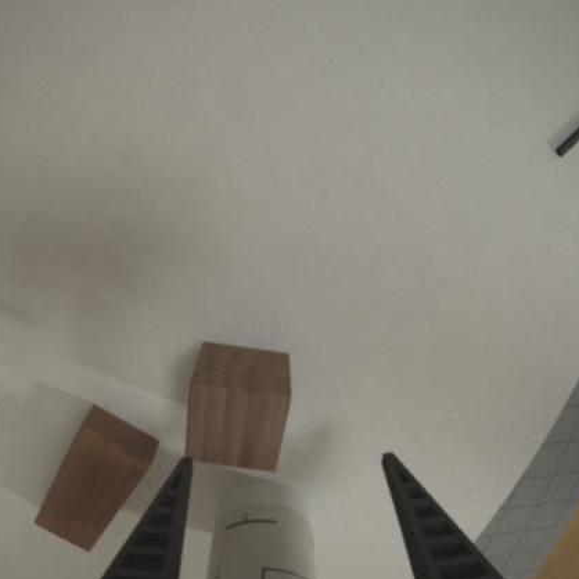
am I lined up on the cube at column 238, row 406 to within 1 centimeter
Write 1 for yes and 0 for no. Answer: 0
Compute the x-y correction (tool frame, no approach) needed to point the gripper at the spot at column 81, row 576. Reply in plain English. Answer: The move is 13.0 centimeters left and 15.8 centimeters down.
How long is a straight line from the fingertips to the block at column 96, row 478? Reply in plain English. Answer: Close to 9.8 centimeters.
Which one's closer to the fingers, the spot at column 191, row 182 or the bottle at column 261, row 575? Reply in plain English. Answer: The closer one is the bottle at column 261, row 575.
Could you work out how far sideways the hand needs to shift to line up with the spot at column 74, row 162? Reply in plain English. Answer: I'd say 7.9 centimeters left.
Determine the axial distance between the fingertips and the cube at column 238, row 406. Reply in plain English. Answer: Looks like 1.1 centimeters.
